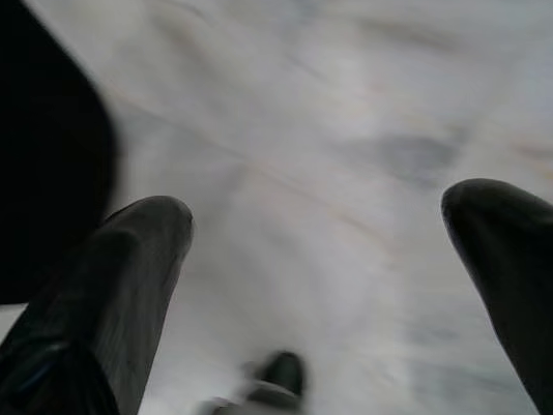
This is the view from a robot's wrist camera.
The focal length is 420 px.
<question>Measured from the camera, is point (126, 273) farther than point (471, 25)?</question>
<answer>No</answer>
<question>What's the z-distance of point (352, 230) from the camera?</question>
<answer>67cm</answer>
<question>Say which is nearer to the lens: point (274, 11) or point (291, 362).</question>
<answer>Point (291, 362)</answer>
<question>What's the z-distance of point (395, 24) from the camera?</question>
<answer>75cm</answer>
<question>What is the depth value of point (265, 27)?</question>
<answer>76cm</answer>
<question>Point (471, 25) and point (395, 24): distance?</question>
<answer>14cm</answer>
